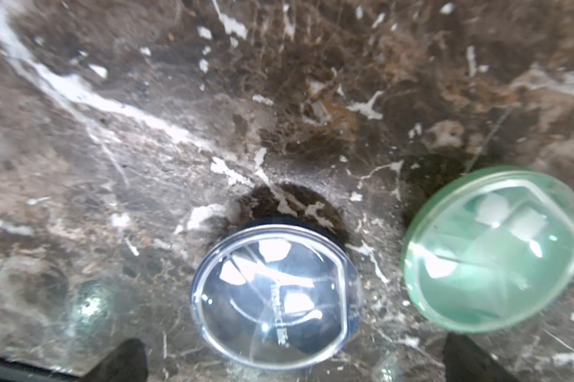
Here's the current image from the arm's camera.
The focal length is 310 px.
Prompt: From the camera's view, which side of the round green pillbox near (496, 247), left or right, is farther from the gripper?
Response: Right.

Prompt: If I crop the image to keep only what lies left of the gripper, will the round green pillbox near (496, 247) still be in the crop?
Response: No.

